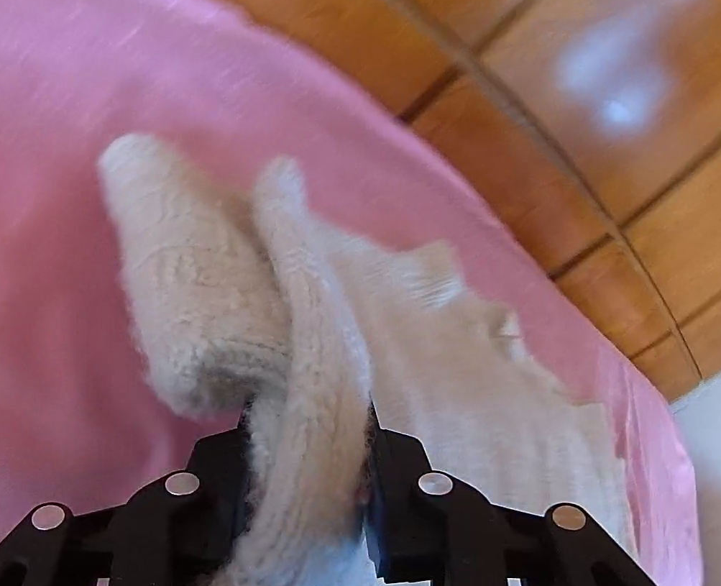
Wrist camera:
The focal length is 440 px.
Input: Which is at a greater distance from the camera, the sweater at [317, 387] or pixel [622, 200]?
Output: pixel [622, 200]
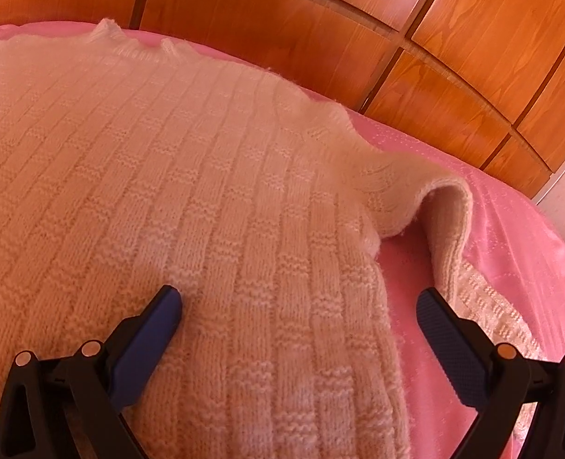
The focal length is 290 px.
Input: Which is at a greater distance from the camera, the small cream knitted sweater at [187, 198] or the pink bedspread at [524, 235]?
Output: the pink bedspread
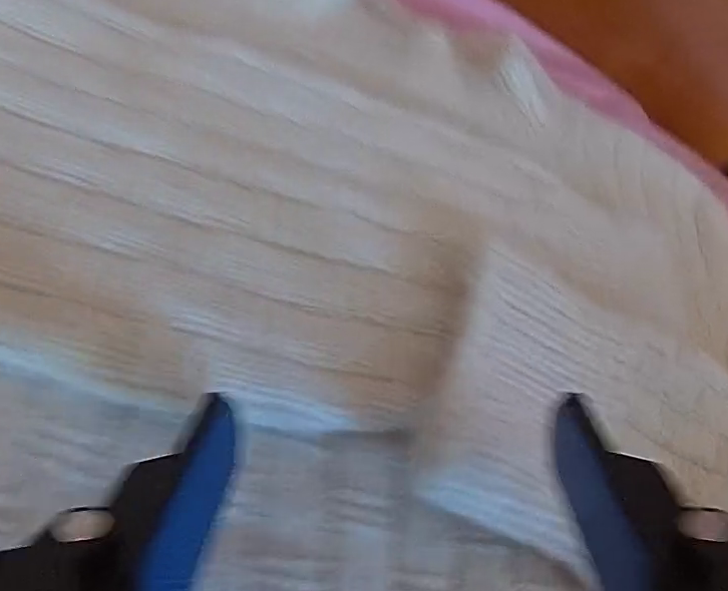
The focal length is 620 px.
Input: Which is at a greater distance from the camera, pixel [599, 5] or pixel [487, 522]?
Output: pixel [599, 5]
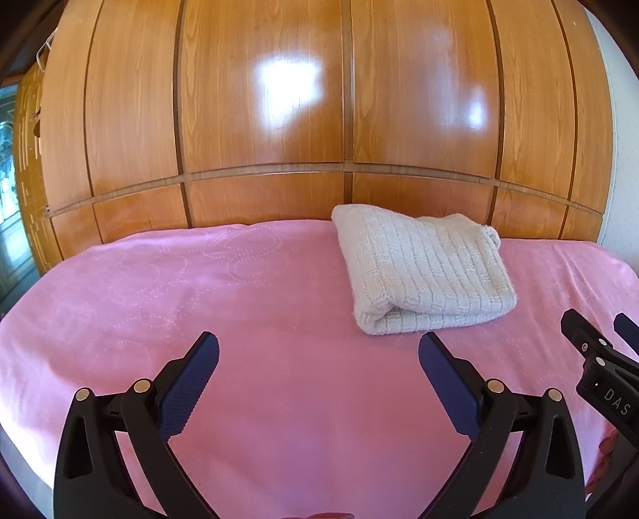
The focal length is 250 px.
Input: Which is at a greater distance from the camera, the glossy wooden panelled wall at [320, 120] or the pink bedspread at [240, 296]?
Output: the glossy wooden panelled wall
